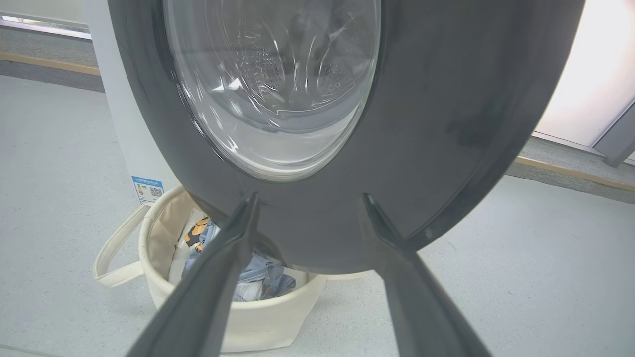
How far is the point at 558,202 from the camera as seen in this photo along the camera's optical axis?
111.3cm

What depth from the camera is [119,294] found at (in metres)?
0.478

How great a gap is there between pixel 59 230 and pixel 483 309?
3.484ft

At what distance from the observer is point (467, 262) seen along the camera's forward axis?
72.7cm

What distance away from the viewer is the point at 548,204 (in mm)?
1079

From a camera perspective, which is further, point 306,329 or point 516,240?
point 516,240

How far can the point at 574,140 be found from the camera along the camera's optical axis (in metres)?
1.346

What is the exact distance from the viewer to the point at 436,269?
2.231 feet

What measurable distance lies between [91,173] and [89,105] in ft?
1.625

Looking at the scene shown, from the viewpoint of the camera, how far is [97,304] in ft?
1.492

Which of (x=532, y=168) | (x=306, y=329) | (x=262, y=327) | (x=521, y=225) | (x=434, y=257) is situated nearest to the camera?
(x=262, y=327)

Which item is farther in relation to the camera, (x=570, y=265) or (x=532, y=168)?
(x=532, y=168)

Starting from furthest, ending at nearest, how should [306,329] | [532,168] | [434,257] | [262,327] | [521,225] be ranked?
[532,168]
[521,225]
[434,257]
[306,329]
[262,327]

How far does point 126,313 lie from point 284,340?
307 mm

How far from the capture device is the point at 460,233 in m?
0.816

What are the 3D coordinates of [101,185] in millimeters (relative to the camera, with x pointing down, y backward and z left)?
(33, -686, 605)

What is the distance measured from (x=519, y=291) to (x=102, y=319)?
1015 mm

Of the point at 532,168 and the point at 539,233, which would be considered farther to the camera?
the point at 532,168

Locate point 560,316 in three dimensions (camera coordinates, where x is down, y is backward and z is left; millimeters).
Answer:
(397, -638, -688)

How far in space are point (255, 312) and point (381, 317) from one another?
346 mm

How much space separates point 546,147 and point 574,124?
23.9cm

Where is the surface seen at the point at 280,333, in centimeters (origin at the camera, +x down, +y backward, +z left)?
(27.8, -42.2, 5.9)

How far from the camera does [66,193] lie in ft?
2.099
